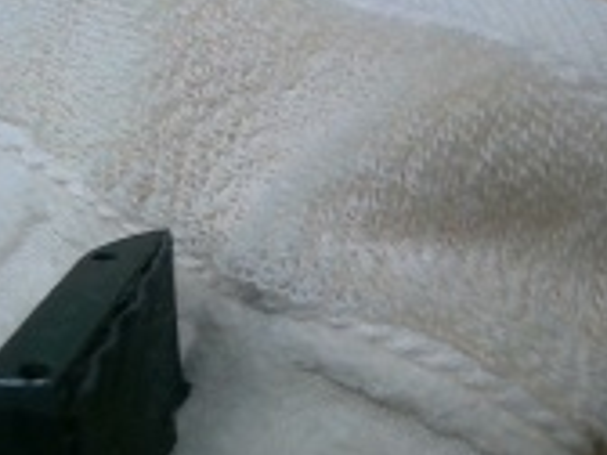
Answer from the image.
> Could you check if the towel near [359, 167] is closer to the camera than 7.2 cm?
no
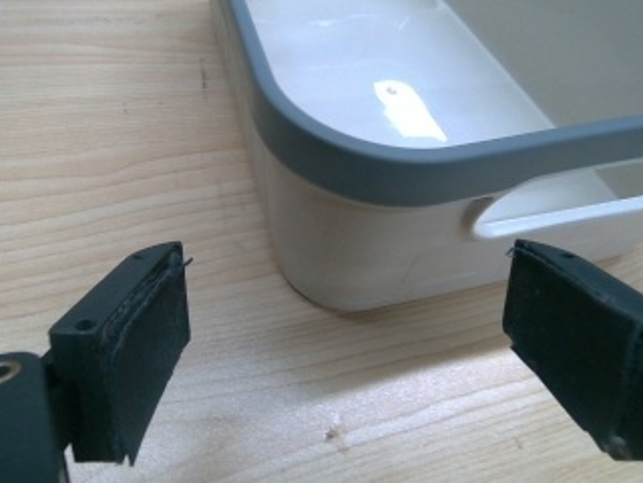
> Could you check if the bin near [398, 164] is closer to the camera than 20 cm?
yes
